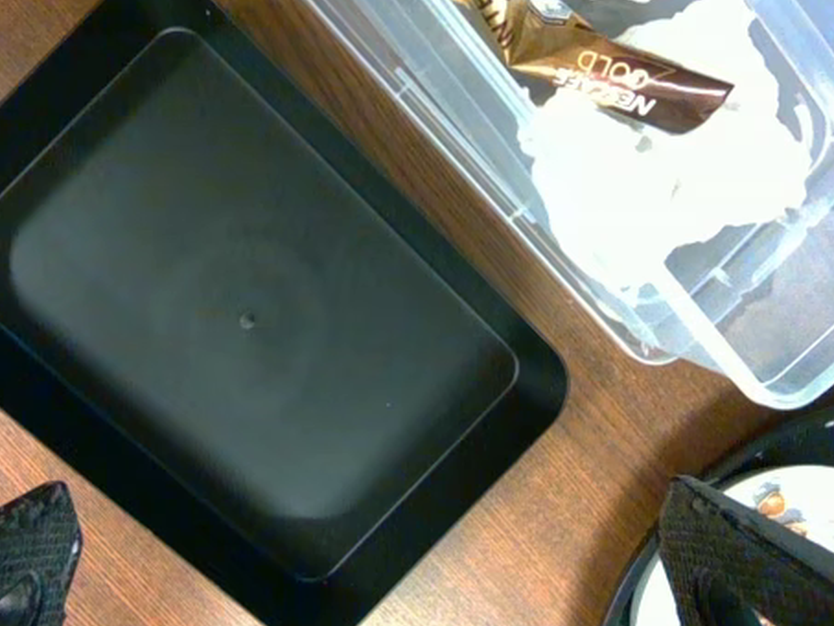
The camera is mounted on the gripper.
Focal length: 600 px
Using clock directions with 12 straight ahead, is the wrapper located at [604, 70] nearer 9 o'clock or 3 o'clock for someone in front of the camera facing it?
9 o'clock
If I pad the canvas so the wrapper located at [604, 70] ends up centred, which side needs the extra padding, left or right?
right
